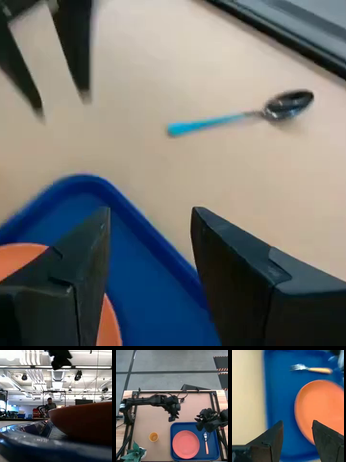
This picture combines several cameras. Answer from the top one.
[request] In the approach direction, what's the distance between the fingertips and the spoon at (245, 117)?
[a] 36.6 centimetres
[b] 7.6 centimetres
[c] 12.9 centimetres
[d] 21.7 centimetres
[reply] [a] 36.6 centimetres
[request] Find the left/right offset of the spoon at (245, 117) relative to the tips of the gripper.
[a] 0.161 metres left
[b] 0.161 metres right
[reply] [b] 0.161 metres right
